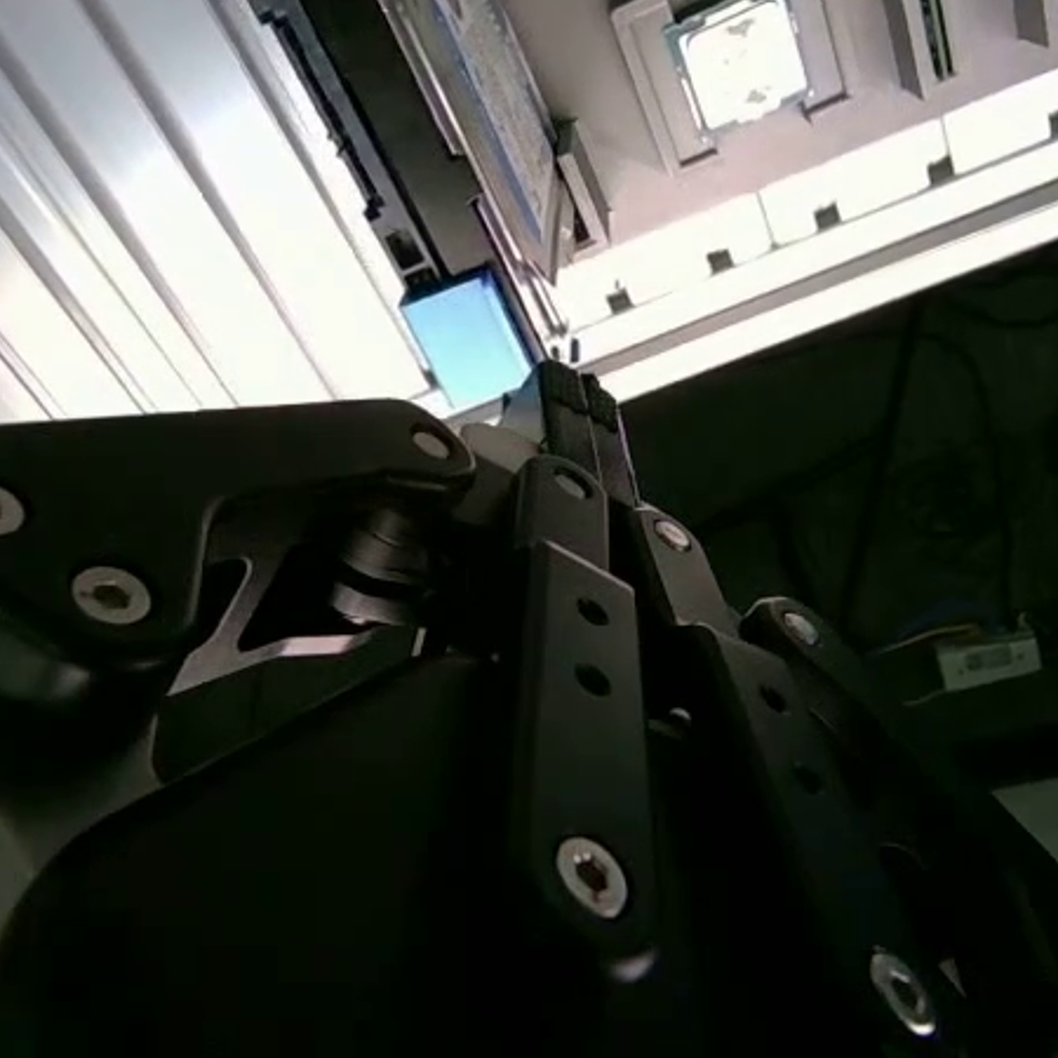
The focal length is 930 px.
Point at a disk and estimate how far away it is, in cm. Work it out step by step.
Location: (469, 337)
Opposite edges: (443, 277), (494, 399)
Size in pixels = √((494 - 443)² + (399 - 277)²) = 132 px
Real size ≈ 2.8 cm
Depth = focal length · real size / size in pixels = 930 · 2.8 / 132 = 19.7 cm
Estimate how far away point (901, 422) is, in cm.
128.0
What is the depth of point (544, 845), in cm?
6.7
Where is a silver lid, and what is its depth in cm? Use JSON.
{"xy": [739, 59], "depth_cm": 28.7}
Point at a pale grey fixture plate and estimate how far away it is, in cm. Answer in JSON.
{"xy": [692, 191], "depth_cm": 32.3}
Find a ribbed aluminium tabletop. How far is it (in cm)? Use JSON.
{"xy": [36, 212], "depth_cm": 34.9}
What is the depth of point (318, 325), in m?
0.37
